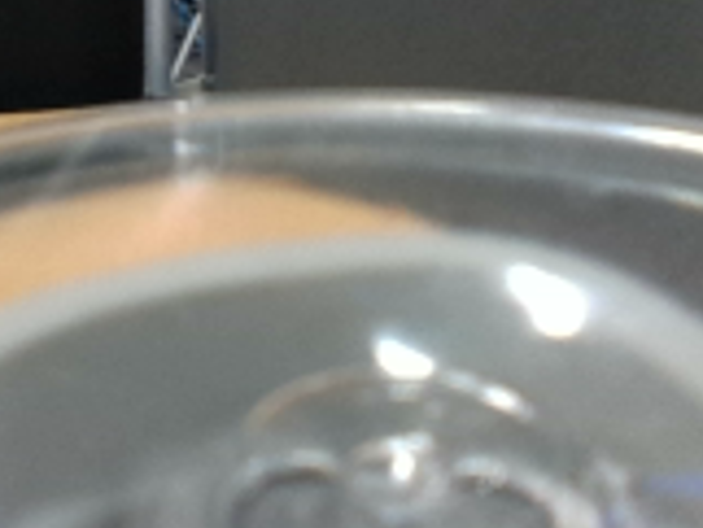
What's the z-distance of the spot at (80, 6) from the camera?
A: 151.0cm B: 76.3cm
B
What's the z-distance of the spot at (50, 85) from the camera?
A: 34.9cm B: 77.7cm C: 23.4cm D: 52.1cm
B
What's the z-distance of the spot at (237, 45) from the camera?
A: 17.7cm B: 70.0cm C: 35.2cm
B
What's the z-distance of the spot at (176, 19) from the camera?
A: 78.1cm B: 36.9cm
A
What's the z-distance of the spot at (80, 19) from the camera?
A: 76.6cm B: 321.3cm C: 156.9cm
A
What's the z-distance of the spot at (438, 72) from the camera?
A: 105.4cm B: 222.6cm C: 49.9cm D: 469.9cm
C
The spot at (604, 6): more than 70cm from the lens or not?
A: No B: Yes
A
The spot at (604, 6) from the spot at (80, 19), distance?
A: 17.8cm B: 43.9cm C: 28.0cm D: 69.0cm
B
